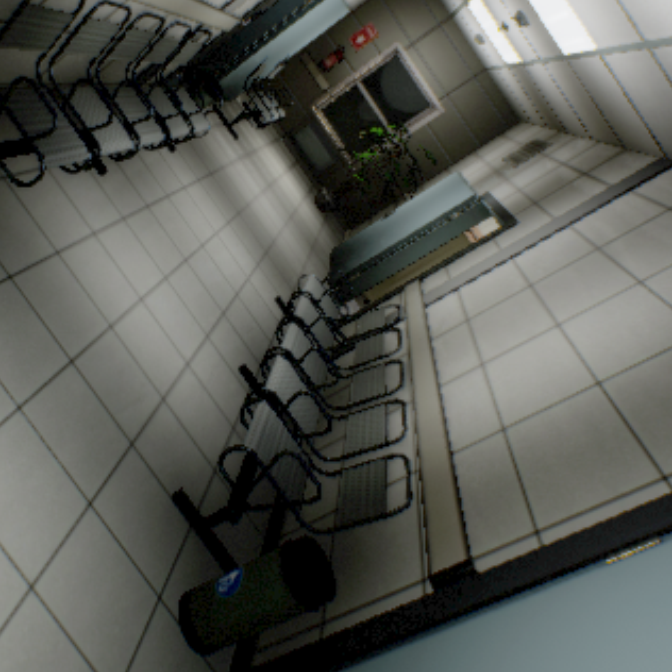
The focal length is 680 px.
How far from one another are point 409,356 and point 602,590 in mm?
2703

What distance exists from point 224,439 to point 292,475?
2.36 ft

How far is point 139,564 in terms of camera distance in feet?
9.62

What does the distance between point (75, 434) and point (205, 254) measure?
108 inches

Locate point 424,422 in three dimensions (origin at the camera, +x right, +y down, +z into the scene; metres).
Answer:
(0.46, 0.46, 4.06)

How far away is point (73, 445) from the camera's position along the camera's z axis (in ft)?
9.49

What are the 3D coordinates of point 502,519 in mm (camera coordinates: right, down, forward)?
(643, 724, 3048)

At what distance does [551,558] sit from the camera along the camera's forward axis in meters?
2.68

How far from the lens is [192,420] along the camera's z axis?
12.9 ft

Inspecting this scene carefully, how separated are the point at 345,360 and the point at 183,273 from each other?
1.73 meters

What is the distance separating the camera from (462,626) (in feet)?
8.70

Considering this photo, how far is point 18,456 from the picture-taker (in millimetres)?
2568

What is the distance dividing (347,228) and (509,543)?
9.41 meters

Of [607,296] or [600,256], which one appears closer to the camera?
[607,296]

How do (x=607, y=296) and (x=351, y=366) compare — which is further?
(x=351, y=366)

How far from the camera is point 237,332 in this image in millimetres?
5207

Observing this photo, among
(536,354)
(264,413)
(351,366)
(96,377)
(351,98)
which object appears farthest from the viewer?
(351,98)

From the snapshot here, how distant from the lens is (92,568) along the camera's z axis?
2.67 metres

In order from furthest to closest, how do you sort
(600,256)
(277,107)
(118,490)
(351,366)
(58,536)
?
(277,107)
(351,366)
(600,256)
(118,490)
(58,536)

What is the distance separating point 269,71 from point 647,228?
5839 millimetres

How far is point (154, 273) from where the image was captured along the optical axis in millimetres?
4433

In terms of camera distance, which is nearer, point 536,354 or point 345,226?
point 536,354

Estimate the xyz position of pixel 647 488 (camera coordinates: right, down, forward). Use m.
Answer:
(1.08, 0.52, 2.76)
